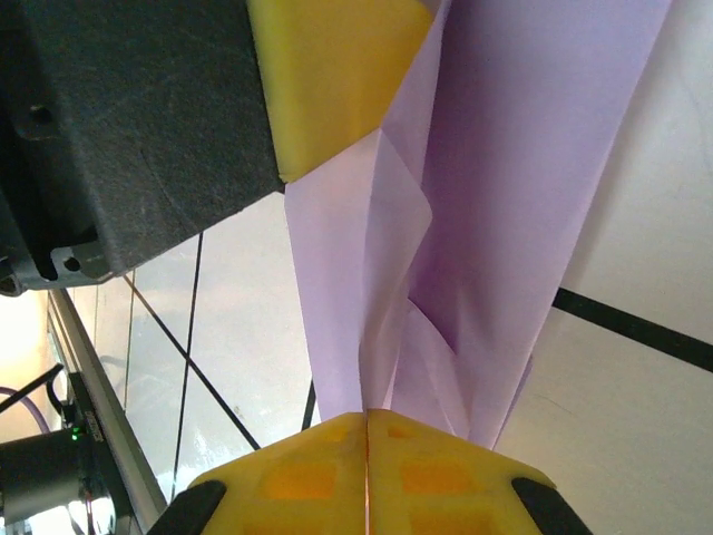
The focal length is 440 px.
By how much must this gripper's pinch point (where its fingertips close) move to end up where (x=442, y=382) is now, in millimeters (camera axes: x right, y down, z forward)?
(18, -9, 9)

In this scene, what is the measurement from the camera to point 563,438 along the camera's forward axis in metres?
0.083

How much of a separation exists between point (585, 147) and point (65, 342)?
59.5 cm

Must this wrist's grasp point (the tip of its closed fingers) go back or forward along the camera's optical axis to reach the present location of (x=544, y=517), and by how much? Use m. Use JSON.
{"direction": "back", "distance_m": 0.039}

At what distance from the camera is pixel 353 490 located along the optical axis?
6.1cm

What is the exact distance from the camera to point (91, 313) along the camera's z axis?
0.398 m

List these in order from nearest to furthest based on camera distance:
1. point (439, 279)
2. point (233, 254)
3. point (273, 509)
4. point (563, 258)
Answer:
point (273, 509) → point (563, 258) → point (439, 279) → point (233, 254)

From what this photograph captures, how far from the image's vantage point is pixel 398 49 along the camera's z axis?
0.077 metres

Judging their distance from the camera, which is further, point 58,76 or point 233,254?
point 233,254

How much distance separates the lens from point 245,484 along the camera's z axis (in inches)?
2.50

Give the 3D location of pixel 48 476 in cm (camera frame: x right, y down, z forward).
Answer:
(-24.2, 16.1, 34.3)

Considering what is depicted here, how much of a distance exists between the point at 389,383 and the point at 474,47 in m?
0.078

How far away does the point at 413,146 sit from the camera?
92 mm

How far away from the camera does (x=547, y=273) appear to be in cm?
8.4

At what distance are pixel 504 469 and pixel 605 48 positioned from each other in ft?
0.236

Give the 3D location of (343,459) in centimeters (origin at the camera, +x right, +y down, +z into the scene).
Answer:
(-0.2, 3.0, 6.9)

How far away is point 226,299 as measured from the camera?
0.188 meters

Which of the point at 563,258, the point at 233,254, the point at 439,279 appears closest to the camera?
the point at 563,258

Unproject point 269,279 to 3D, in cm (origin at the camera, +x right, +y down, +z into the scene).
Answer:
(-3.2, 0.3, 16.1)

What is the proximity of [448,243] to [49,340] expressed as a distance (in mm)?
689

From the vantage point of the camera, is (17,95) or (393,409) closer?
(17,95)

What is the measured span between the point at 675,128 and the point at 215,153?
0.235ft

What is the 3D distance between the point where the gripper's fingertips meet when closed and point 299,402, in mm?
61

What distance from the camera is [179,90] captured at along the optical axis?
0.206 feet

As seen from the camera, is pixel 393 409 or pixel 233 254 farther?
pixel 233 254

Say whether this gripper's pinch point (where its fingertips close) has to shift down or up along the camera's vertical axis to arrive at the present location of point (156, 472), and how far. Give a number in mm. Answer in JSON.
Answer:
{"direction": "down", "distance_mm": 89}

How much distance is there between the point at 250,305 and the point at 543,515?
0.445 feet
